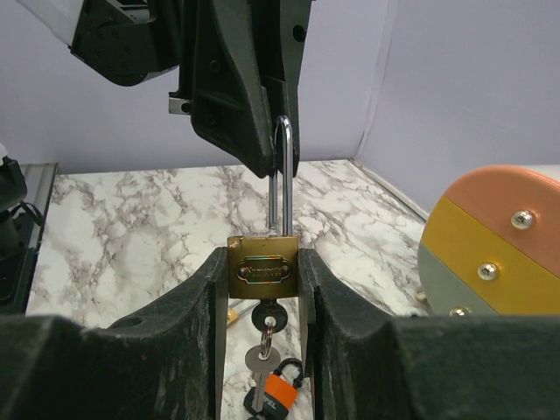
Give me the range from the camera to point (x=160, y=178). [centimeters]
It's about 74.0 cm away.

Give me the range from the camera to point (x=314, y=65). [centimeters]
It's about 80.9 cm away.

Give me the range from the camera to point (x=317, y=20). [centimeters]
It's about 75.4 cm away.

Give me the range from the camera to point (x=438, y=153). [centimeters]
It's about 73.4 cm away.

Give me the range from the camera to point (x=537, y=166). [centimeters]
It's about 39.0 cm away.

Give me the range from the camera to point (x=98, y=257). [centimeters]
It's about 51.6 cm away.

